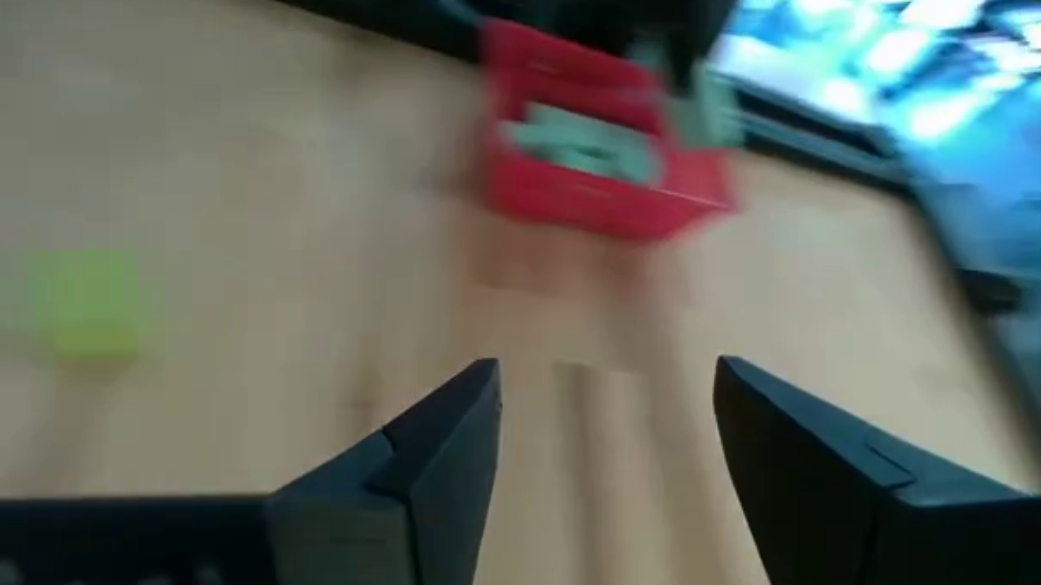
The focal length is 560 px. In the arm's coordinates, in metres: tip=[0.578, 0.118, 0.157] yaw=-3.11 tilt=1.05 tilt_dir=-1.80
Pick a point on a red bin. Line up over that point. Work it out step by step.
Red bin: at (544, 69)
Where the gripper would land: (431, 542)
Gap right in the picture ≈ 0.024 m
Gap up in the picture ≈ 0.279 m
Picture right, in the arm's axes = (cos(yaw), sin(yaw)) = (cos(-3.11), sin(-3.11)) = (-1.000, -0.032)
Picture up, in the arm's axes = (-sin(yaw), cos(yaw)) = (0.032, -1.000)
Move = gap right × picture right + gap up × picture up = 0.024 × (-1.000, -0.032) + 0.279 × (0.032, -1.000) = (-0.015, -0.280) m
New position = tip + move = (0.578, 0.118) + (-0.015, -0.280) = (0.563, -0.162) m
Length of the move = √((-0.015)² + (-0.280)²) = 0.280 m
Lined up before moving (within 0.02 m)? 0.280 ≥ 0.02, so no
